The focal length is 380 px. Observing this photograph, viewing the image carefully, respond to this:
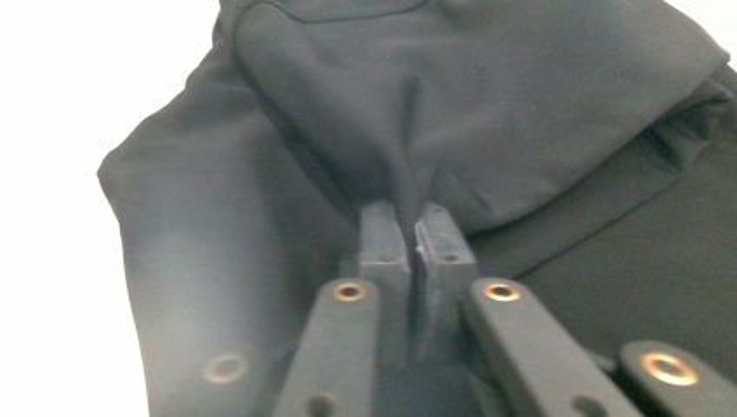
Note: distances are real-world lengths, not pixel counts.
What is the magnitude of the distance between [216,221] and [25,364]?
7.3 centimetres

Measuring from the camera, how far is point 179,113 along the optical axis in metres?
0.122

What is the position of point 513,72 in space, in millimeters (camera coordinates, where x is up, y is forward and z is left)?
(55, 151, -59)

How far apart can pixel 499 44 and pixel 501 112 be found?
0.042m

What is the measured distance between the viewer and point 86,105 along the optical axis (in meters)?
0.164

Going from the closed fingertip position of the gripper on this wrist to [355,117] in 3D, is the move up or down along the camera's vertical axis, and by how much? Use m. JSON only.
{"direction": "up", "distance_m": 0.038}

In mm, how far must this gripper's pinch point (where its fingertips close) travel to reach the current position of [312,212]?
28

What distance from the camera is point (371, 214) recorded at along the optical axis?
0.353ft

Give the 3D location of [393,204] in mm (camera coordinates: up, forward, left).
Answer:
(2, 116, -8)

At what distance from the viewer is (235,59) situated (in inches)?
5.60

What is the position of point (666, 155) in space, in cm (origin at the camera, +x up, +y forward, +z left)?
(2.0, 14.1, -11.3)

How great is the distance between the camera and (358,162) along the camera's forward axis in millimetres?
122

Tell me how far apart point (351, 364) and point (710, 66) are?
16.4 centimetres

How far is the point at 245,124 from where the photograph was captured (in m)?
0.129

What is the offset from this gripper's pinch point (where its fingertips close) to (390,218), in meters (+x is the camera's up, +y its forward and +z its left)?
(0.006, -0.009, 0.003)

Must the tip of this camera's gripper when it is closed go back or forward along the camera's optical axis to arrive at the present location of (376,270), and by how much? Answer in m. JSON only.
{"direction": "back", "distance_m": 0.034}

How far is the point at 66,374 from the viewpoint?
106 mm

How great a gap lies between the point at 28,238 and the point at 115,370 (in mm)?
63

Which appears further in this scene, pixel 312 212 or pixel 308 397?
pixel 312 212

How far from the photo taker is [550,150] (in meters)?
0.129

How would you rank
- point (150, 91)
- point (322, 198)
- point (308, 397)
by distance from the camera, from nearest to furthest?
point (308, 397), point (322, 198), point (150, 91)

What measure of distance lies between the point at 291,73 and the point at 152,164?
56mm

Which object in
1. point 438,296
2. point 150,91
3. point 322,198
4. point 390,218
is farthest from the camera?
point 150,91

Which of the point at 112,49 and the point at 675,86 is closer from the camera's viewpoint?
the point at 675,86

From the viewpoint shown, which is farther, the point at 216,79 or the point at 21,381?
the point at 216,79

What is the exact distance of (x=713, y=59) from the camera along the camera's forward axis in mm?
134
